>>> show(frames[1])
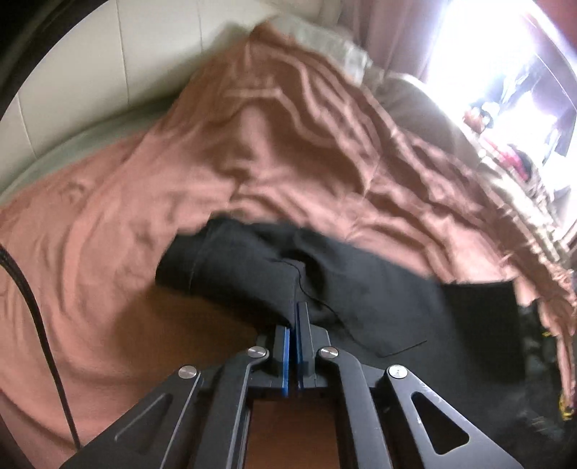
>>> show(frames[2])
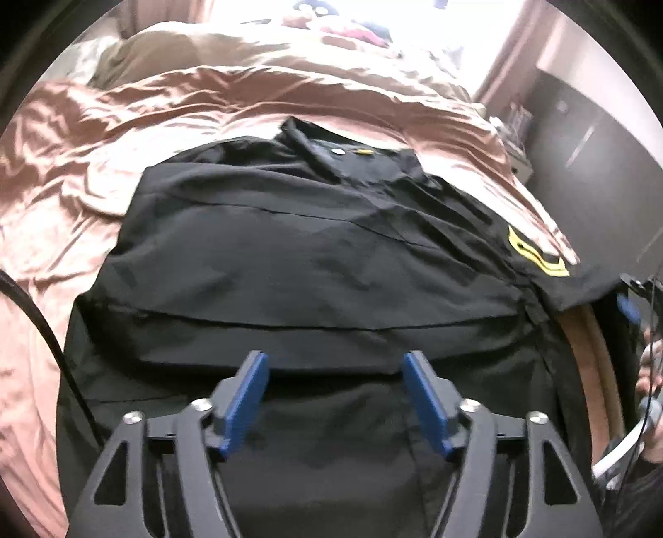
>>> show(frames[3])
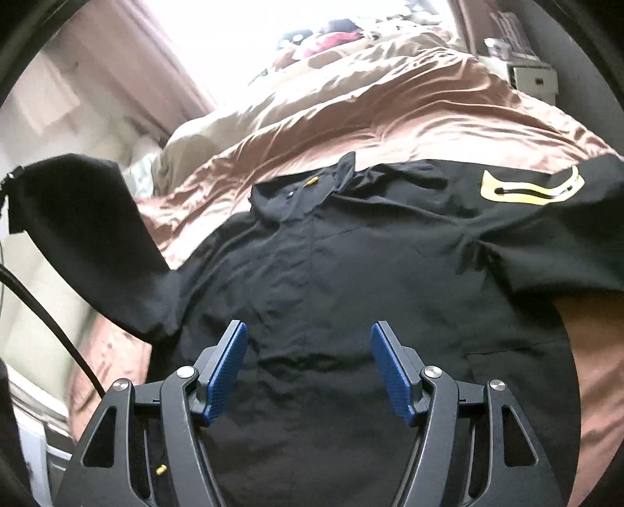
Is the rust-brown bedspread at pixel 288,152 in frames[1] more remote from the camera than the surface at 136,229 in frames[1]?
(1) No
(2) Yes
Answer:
2
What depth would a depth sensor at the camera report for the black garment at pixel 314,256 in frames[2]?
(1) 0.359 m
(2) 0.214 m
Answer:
2
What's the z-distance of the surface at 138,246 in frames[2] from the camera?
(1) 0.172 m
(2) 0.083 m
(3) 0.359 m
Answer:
1
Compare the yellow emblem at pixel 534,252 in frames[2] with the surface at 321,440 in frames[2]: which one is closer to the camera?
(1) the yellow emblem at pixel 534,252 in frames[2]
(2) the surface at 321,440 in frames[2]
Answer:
2
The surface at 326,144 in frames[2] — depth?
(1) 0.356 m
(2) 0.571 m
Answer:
1
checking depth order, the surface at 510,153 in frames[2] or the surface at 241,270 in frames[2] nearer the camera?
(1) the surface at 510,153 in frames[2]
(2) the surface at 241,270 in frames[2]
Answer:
2
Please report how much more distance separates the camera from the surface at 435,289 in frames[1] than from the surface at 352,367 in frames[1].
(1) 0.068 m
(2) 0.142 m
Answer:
2
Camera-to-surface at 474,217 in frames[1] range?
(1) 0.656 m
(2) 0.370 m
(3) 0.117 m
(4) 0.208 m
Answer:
2
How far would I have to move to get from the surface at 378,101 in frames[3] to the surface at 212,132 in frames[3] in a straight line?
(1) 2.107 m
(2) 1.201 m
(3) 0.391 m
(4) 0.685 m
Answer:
4
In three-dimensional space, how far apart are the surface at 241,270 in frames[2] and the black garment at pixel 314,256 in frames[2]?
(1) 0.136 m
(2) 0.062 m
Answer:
2
